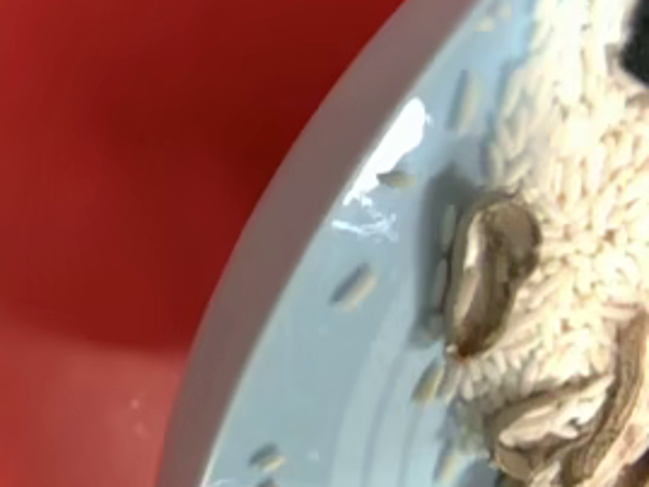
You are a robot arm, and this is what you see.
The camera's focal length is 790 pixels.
Query: Checking: how far is the spot at pixel (30, 326) from my camera right now?
(a) 0.150 m (b) 0.262 m
Result: a
Query: Checking: how far is the spot at pixel (66, 259) from my camera right now?
(a) 0.684 m (b) 0.320 m (c) 0.070 m (d) 0.150 m
Result: d
Query: Checking: how far is the spot at pixel (167, 362) from my camera right now?
(a) 0.170 m (b) 0.121 m
Result: a
Query: Checking: how far is the spot at pixel (232, 37) from my camera right now?
(a) 0.075 m (b) 0.154 m
Result: b
